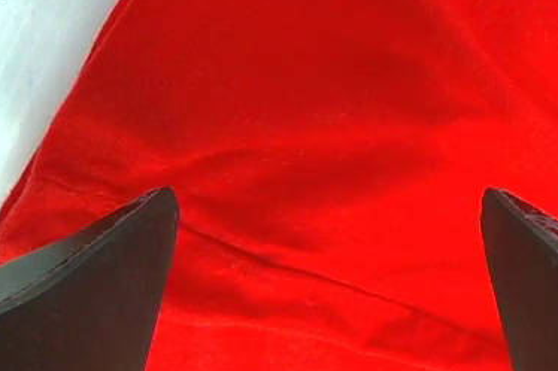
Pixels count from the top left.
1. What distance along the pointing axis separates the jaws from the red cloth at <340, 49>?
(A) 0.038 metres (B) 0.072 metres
A
